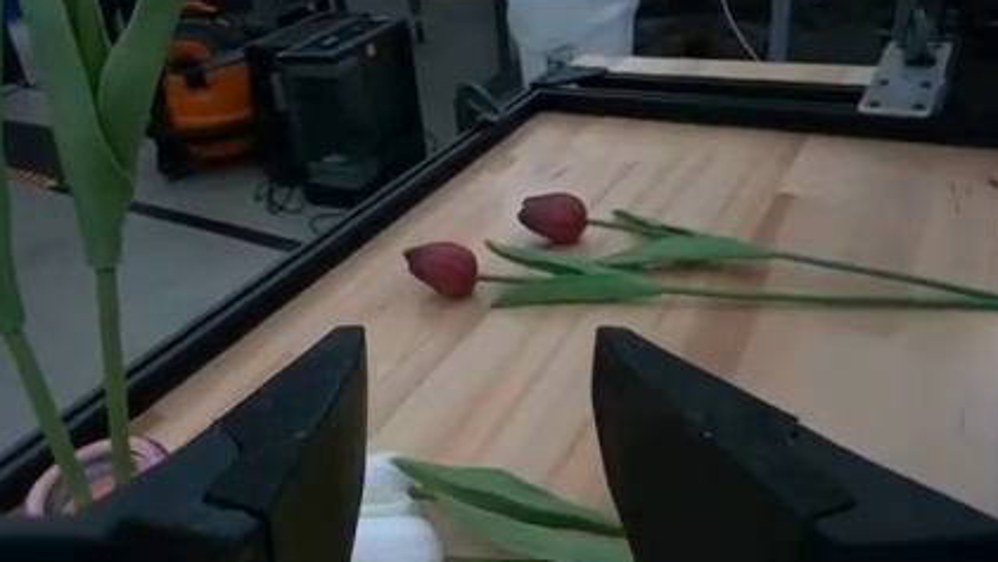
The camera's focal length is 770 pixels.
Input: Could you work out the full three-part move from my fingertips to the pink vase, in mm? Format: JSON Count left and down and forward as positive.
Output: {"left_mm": 91, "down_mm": 63, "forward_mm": 63}
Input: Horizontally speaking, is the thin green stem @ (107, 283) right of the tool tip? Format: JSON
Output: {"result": false}
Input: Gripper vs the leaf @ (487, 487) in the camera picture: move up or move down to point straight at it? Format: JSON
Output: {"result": "down"}
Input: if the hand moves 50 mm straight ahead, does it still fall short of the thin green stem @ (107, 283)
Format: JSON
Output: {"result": true}
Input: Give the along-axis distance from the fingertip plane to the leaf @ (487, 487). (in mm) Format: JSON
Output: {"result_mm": 176}
